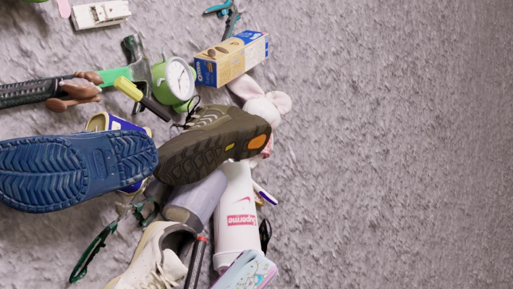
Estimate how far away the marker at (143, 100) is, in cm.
109.1
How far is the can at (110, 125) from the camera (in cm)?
104.6
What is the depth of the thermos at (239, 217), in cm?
122.5
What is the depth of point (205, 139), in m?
1.077
